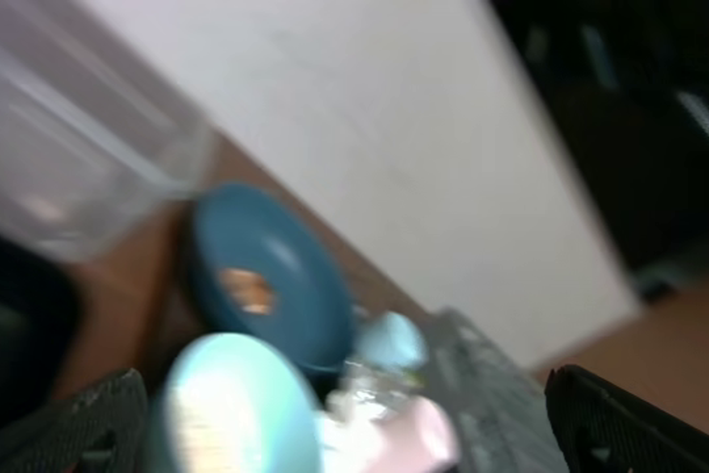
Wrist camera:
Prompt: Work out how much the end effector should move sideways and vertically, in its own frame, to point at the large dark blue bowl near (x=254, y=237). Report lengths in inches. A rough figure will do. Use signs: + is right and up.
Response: -4, -5

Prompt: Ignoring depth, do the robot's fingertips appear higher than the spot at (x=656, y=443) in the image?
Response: yes

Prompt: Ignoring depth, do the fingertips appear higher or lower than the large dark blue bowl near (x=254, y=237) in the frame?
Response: lower

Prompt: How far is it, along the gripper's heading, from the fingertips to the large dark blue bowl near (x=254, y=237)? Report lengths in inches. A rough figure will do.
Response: 13

